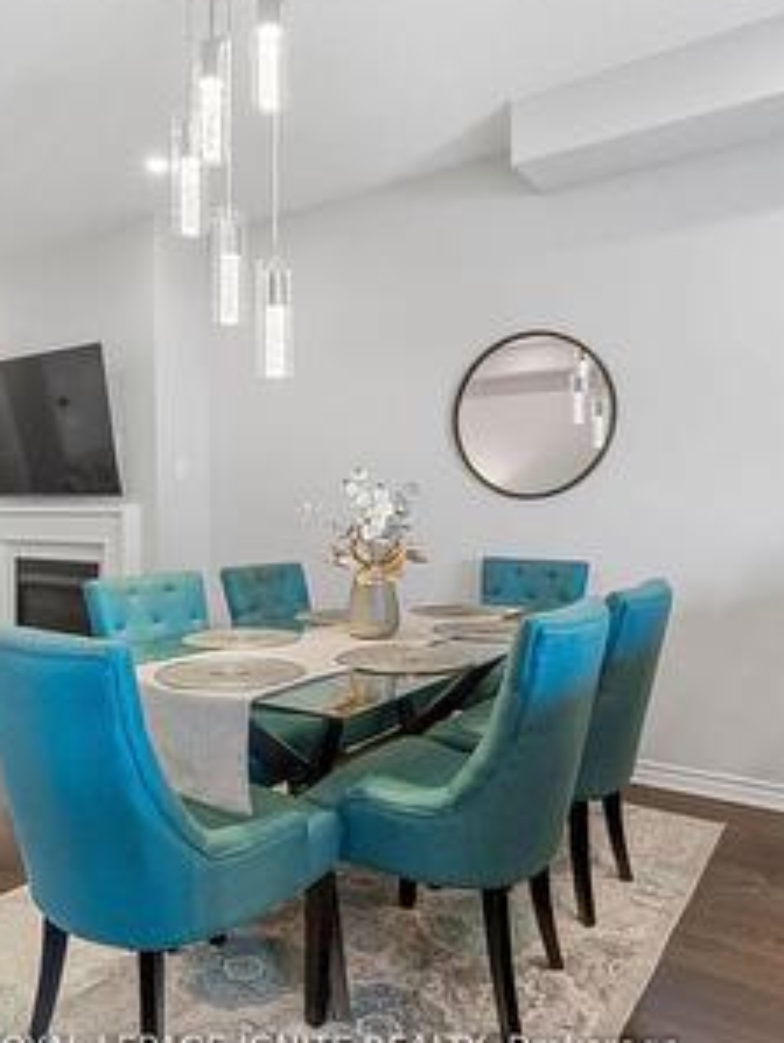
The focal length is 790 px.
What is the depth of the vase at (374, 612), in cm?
263.7
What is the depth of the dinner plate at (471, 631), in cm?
267.6
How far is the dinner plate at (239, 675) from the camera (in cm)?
205.9
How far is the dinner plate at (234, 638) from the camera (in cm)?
258.3
